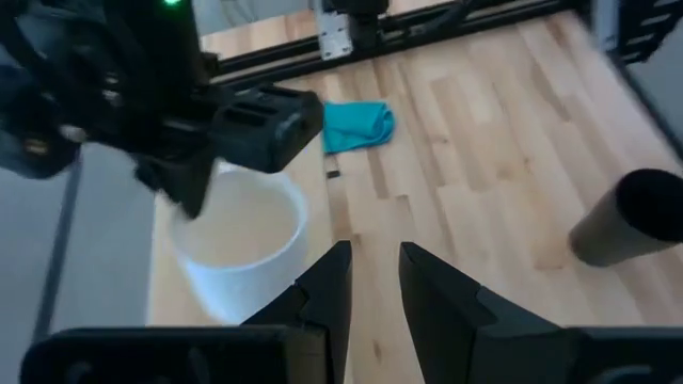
How should the jaws travel relative to themselves to get to the white mug at pixel (236, 288)?

76 mm to the left, 69 mm down and 80 mm forward

What distance is the black cup at pixel (630, 227) from the robot's fingertips?

336 mm

